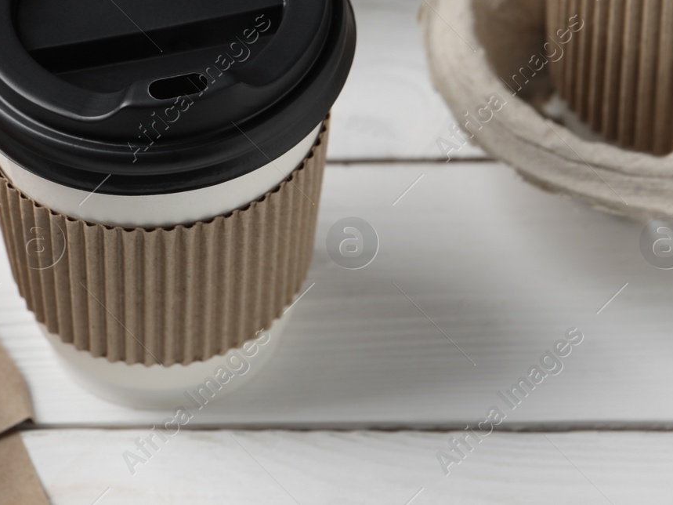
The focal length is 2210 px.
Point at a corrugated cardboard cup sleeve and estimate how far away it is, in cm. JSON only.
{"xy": [164, 270], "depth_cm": 51.9}
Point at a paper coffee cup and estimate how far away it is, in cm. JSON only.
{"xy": [155, 126], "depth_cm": 48.8}
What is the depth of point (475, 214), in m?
0.610
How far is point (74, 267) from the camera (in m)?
0.525
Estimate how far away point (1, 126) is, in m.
0.500
